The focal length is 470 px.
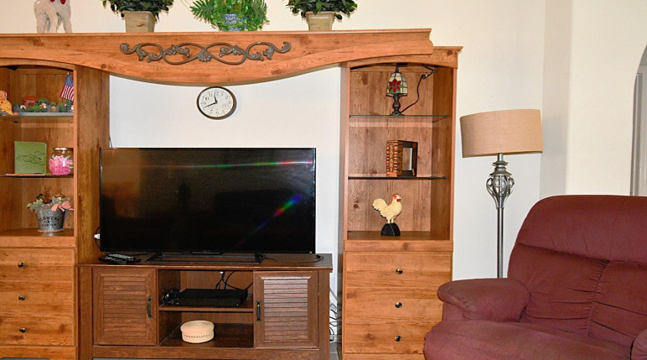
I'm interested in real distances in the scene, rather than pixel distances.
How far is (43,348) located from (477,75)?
3141mm

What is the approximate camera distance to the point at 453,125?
2627 millimetres

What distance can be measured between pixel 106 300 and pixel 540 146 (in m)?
2.58

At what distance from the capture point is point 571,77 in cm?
289

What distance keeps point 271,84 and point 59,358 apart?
6.82 feet

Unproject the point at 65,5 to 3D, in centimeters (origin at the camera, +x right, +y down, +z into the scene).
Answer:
(-155, -105, 280)

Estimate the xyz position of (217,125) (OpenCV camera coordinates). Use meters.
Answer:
(-0.71, -0.36, 3.14)

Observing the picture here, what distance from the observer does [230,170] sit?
2814 mm

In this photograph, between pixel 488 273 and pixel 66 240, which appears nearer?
pixel 66 240

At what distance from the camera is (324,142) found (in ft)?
10.3

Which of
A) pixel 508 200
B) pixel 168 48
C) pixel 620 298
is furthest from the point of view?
pixel 508 200

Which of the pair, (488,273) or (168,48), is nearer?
(168,48)

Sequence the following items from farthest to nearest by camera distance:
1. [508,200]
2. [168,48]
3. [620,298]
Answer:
1. [508,200]
2. [168,48]
3. [620,298]

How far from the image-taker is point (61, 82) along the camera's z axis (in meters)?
3.11

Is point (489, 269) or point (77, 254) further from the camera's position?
point (489, 269)

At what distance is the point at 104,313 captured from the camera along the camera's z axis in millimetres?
2635

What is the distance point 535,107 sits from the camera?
3170 millimetres

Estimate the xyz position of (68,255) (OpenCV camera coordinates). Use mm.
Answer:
(-1451, 429, 2641)

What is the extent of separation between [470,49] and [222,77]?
1655 mm

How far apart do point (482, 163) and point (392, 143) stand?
707 mm

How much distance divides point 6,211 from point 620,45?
391cm

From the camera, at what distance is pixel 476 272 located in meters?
3.21

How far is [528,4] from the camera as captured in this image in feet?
10.4
